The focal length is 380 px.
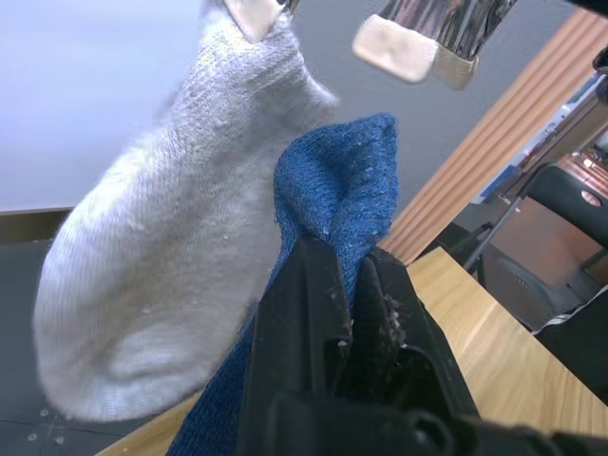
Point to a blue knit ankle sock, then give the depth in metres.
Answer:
(337,199), 0.097 metres

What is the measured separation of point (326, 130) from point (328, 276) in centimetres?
5.8

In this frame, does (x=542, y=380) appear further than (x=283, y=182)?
Yes

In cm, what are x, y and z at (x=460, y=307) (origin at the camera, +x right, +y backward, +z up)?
(17.3, -41.8, -8.8)

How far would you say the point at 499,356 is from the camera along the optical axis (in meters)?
0.380

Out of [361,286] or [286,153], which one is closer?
[361,286]

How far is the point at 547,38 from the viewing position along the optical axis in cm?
42.4

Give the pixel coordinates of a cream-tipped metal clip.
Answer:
(418,39)

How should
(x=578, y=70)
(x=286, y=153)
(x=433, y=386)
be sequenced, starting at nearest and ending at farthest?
1. (x=433, y=386)
2. (x=286, y=153)
3. (x=578, y=70)

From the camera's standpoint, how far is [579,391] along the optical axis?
0.385 metres

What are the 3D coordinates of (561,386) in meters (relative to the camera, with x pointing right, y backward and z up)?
(0.265, -0.382, -0.163)

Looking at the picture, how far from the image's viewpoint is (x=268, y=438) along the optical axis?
0.161ft

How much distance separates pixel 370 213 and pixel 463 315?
1.217ft

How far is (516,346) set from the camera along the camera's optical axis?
0.404 meters

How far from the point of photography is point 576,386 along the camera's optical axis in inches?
15.39

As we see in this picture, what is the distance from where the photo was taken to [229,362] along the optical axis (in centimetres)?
8.1

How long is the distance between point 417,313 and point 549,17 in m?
0.504

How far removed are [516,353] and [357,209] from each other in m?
0.397

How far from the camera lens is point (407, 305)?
70 mm
